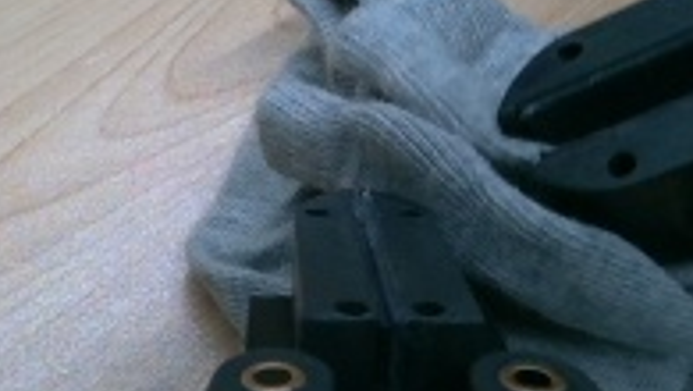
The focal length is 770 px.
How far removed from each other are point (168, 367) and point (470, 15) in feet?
0.215

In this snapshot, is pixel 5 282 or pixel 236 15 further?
pixel 236 15

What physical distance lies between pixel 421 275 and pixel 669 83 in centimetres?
4.2

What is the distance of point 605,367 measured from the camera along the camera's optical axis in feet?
0.312

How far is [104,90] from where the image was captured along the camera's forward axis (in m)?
0.137

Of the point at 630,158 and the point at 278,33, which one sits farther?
the point at 278,33

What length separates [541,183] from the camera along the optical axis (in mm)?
88

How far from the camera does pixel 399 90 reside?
98mm

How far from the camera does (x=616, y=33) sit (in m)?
0.098

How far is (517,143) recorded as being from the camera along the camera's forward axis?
0.093 meters

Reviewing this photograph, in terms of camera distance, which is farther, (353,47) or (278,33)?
(278,33)

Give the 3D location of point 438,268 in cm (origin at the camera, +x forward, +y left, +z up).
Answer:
(7.7, -0.9, -0.7)

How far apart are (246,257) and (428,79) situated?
3.5 cm

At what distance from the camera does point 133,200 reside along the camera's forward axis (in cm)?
12.4

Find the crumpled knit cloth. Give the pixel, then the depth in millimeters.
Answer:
(520,229), 87 millimeters

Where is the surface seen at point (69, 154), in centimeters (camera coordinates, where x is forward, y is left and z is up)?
(12.7, 4.7, 0.7)

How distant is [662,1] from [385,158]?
39mm

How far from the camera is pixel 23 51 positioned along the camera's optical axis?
139 millimetres
